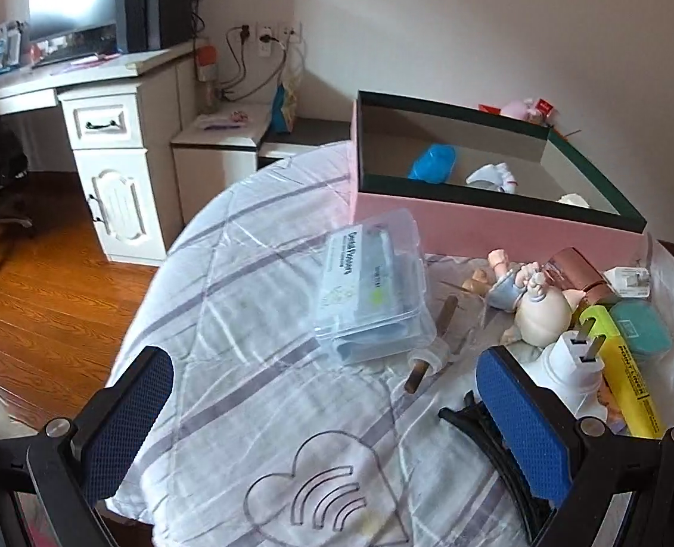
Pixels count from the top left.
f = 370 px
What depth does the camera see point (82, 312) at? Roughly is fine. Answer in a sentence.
It's about 103 centimetres away.
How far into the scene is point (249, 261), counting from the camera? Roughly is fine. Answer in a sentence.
That's 25 centimetres.
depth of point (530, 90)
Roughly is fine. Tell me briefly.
Maybe 123 centimetres.
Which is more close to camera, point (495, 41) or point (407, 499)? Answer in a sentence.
The nearer one is point (407, 499).
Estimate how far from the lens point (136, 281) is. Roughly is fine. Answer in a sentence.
The depth is 117 centimetres.
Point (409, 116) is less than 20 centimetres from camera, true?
no
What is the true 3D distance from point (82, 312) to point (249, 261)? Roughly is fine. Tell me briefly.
Straight line: 113 centimetres.
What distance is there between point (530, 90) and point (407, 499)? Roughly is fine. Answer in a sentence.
That's roughly 158 centimetres.
